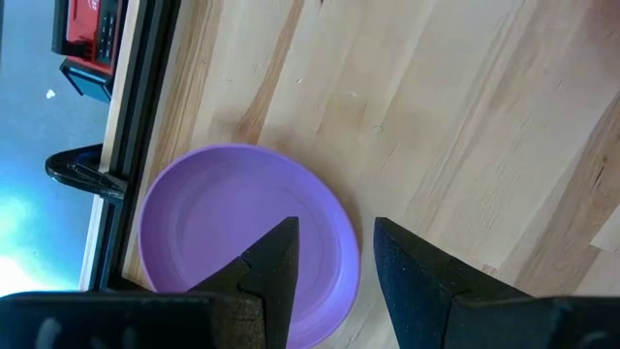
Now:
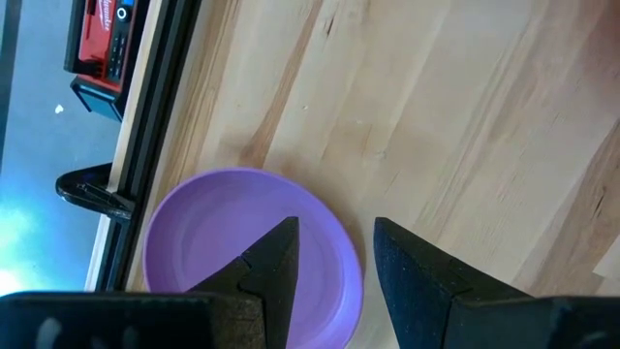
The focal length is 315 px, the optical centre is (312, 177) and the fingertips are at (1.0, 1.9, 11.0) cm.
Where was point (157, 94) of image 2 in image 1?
[144, 77]
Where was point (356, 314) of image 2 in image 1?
[353, 292]
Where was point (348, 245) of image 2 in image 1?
[345, 223]
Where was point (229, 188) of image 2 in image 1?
[223, 166]
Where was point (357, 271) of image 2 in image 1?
[353, 248]
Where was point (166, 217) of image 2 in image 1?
[159, 197]
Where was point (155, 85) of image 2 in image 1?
[141, 67]
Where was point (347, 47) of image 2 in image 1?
[341, 17]
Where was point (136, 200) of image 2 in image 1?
[128, 180]
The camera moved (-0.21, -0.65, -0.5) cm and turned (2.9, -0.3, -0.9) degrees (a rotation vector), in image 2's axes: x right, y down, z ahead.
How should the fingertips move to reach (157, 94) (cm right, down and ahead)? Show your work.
In image 1: (144, 77)
Lens distortion: small
Corrected for the turn = (144, 77) rotated by (-2.9, 0.3, 0.9) degrees = (150, 92)
Parallax in x = 150 - 157 = -7 px, too small to triangulate
Estimated depth: about 26.1 cm
Right of the camera = (x - centre x) * depth / focal length = (157 - 312) * 26.1 / 315 = -12.8 cm
Down from the camera = (y - centre y) * depth / focal length = (94 - 177) * 26.1 / 315 = -6.9 cm
Offset = (right, down, depth) - fingertips = (-12.8, -6.9, 26.1) - (1.0, 1.9, 11.0) = (-13.8, -8.8, 15.1) cm
If I closed now, would that point be between the fingertips? no
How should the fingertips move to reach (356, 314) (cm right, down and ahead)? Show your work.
In image 1: (353, 292)
Lens distortion: small
Corrected for the turn = (353, 292) rotated by (-2.9, 0.3, 0.9) degrees = (354, 311)
Parallax in y = 311 - 314 = -3 px, too small to triangulate
Estimated depth: about 25.6 cm
Right of the camera = (x - centre x) * depth / focal length = (356 - 312) * 25.6 / 315 = 3.6 cm
Down from the camera = (y - centre y) * depth / focal length = (314 - 177) * 25.6 / 315 = 11.1 cm
Offset = (right, down, depth) - fingertips = (3.6, 11.1, 25.6) - (1.0, 1.9, 11.0) = (2.6, 9.2, 14.6) cm
If I closed now, would that point be between the fingertips? no
